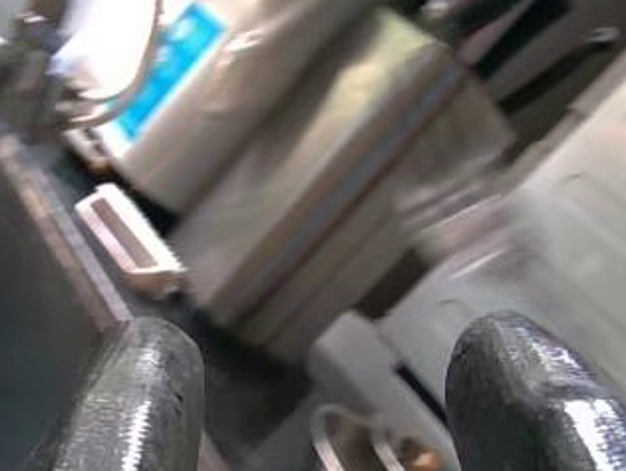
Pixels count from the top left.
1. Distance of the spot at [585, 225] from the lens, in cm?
It's about 71.5 cm away.
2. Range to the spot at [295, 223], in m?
I'd say 0.502 m.
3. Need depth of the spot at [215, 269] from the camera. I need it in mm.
Looks like 504 mm.
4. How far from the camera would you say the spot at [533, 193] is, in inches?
It's roughly 29.5 in from the lens.
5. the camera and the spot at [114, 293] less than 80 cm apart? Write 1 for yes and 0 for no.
1
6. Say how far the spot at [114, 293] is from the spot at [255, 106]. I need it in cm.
Just about 16.9 cm.
